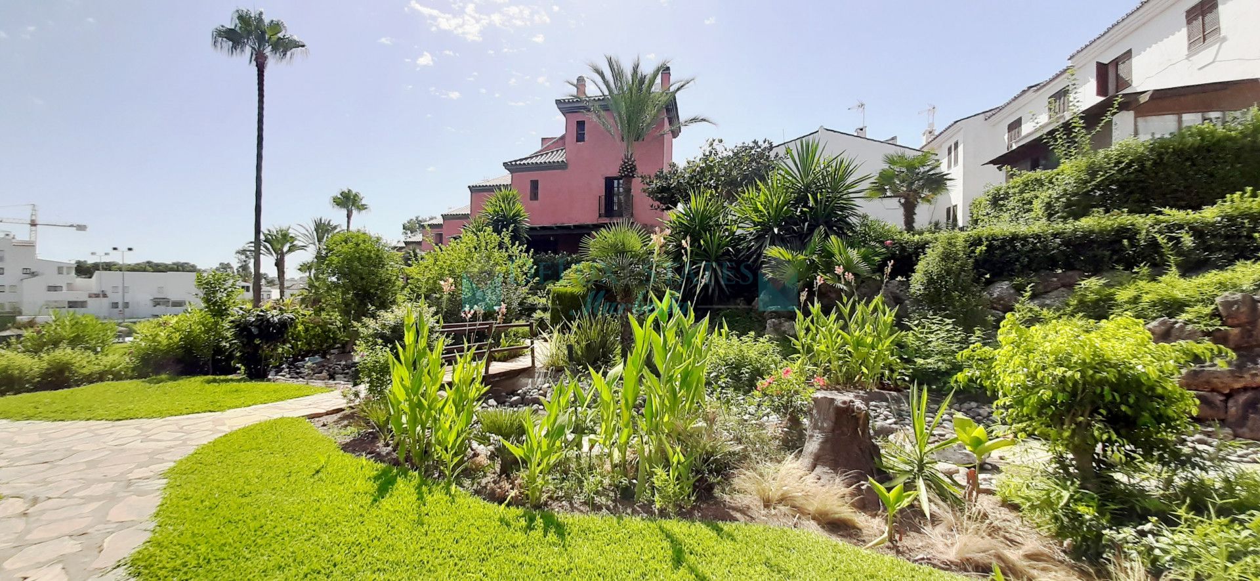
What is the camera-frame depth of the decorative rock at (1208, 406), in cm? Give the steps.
Edge pixels: (1197, 406), (1227, 406)
Real span parallel to the image plane ≈ 27.0 cm
Apparent span = 1227 − 1197 = 30 px
Focal length ≈ 460 px
Depth = focal length × real span ÷ apparent span = 460 × 27.0 ÷ 30 = 414.0 cm
